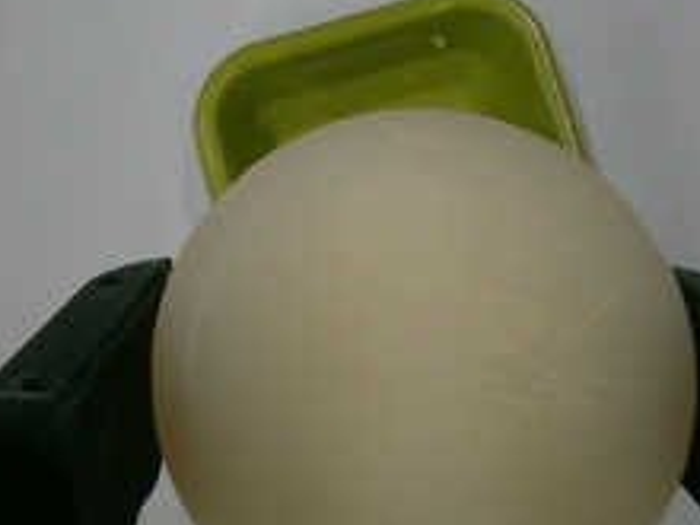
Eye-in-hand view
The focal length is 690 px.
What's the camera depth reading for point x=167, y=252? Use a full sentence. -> From the viewpoint of this photo, point x=167, y=252 is 8.3 in away.
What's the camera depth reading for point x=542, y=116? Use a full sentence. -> From the viewpoint of this photo, point x=542, y=116 is 7.0 in away.
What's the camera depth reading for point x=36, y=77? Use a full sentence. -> From the viewpoint of this photo, point x=36, y=77 is 8.6 in away.
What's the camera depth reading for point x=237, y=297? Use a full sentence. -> From the viewpoint of this photo, point x=237, y=297 is 3.0 in away.
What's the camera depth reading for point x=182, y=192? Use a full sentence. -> From the viewpoint of this photo, point x=182, y=192 is 8.4 in away.
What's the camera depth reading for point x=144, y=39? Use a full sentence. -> From the viewpoint of this photo, point x=144, y=39 is 8.6 in away.
